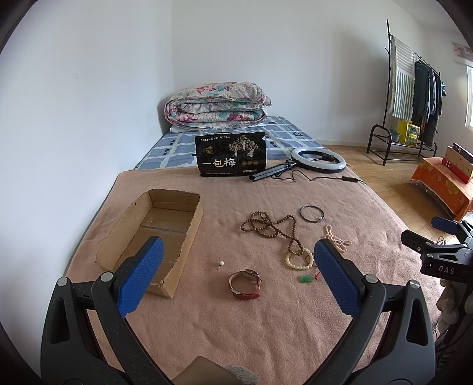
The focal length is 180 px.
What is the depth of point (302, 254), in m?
0.357
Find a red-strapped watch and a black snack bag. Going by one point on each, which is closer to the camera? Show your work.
Red-strapped watch: at (250, 274), depth ≈ 30.7 cm
Black snack bag: at (224, 154), depth ≈ 60.4 cm
Compare the depths: 30.7 < 60.4
Closer to the camera: red-strapped watch
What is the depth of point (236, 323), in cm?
23.9
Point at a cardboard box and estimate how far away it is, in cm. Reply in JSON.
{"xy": [166, 214], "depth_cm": 46.3}
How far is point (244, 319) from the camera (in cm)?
24.7
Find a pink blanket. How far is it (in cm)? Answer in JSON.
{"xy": [280, 334], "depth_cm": 21.7}
